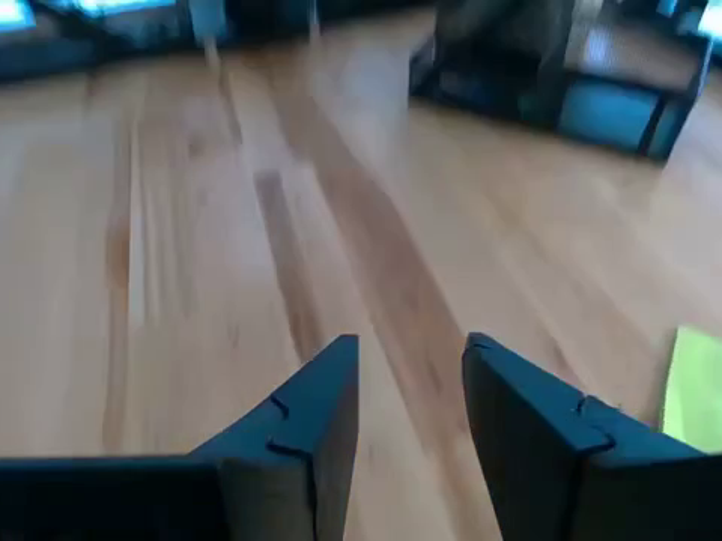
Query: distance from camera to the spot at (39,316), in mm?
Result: 288 mm
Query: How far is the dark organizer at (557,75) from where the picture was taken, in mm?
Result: 371 mm
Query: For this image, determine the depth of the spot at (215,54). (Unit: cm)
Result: 48.6 cm
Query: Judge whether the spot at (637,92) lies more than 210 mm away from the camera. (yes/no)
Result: Yes
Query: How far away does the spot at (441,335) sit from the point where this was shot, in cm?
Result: 26.2 cm
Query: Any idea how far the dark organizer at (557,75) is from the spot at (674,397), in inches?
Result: 10.0 in
